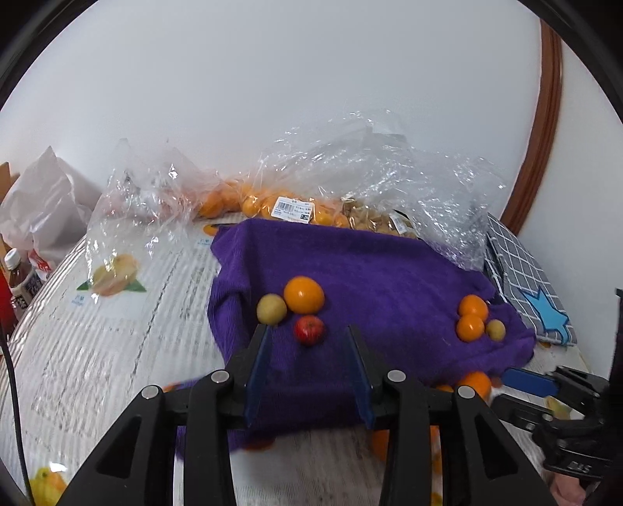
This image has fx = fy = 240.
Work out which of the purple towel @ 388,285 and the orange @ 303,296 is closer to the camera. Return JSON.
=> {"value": "orange"}
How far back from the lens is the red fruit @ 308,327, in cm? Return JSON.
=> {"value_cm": 17.7}
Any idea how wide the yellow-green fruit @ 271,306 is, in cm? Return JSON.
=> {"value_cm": 2.4}
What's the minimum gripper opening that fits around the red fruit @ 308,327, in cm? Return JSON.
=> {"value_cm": 2.3}
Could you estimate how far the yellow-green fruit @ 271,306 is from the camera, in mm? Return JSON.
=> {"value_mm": 185}
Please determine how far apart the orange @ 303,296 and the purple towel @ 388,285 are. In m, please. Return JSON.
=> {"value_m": 0.127}
